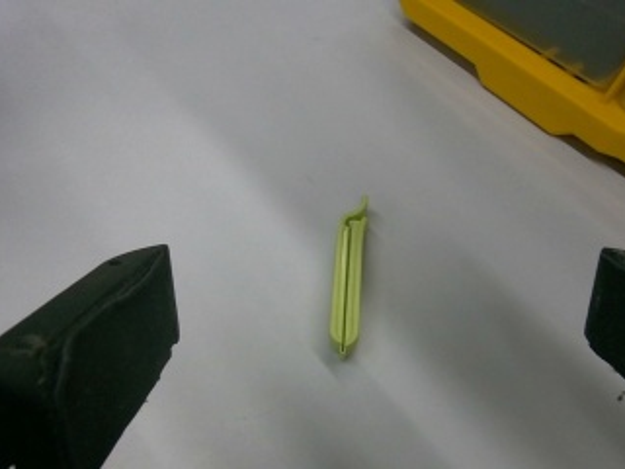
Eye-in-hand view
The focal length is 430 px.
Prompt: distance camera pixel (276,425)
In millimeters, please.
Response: 139 mm

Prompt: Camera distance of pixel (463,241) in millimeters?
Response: 177 mm

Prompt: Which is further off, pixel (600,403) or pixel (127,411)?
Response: Pixel (600,403)

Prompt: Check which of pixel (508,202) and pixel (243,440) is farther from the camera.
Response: Pixel (508,202)

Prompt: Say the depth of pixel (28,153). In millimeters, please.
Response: 205 mm

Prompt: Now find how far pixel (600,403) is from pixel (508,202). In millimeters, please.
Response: 89 mm

